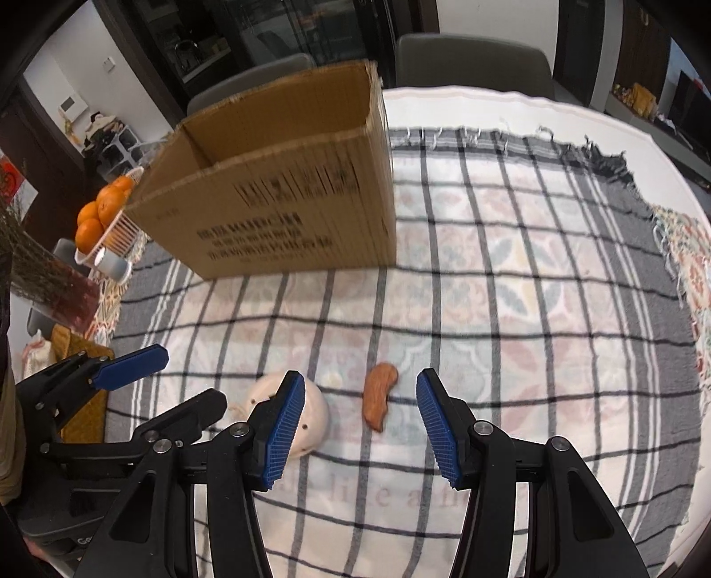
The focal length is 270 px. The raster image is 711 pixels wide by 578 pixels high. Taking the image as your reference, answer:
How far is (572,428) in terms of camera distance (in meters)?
0.166

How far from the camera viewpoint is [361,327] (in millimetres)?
242

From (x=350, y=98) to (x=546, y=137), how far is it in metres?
0.329

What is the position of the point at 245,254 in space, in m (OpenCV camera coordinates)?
(-0.109, -0.050, 0.241)

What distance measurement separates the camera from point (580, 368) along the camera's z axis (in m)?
0.184

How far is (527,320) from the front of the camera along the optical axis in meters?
0.213

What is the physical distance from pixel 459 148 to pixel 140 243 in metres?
0.570

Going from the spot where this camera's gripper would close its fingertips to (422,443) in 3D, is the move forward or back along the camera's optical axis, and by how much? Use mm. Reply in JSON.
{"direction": "forward", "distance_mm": 65}

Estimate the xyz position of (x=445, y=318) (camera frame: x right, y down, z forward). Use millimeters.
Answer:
(74, 10, 230)

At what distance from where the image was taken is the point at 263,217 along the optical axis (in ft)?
0.622

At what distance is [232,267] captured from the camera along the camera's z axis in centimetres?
27.0

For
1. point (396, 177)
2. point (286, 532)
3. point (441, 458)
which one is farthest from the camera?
point (396, 177)

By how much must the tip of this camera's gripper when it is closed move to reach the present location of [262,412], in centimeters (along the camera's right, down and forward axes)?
(-3.5, 0.1, -4.2)

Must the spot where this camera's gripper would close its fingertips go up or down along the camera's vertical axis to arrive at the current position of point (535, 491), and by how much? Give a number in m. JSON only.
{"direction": "down", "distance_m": 0.022}

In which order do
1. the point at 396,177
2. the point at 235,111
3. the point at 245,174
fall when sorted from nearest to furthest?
1. the point at 245,174
2. the point at 235,111
3. the point at 396,177

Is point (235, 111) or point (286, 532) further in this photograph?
point (235, 111)

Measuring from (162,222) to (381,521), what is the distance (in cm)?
31.6

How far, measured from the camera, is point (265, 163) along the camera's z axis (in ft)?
0.462

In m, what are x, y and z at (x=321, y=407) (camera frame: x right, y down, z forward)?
(-0.029, 0.077, 0.199)

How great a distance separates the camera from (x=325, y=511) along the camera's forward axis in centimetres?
18.4

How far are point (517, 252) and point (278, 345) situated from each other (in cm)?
25.3

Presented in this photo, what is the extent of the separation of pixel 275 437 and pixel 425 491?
0.166 m

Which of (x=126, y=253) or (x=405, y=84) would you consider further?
(x=405, y=84)

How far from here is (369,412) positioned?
20.2 cm

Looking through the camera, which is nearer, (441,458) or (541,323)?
(441,458)

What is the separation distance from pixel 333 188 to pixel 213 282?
0.219 meters

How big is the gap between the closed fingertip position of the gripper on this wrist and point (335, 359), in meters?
0.110
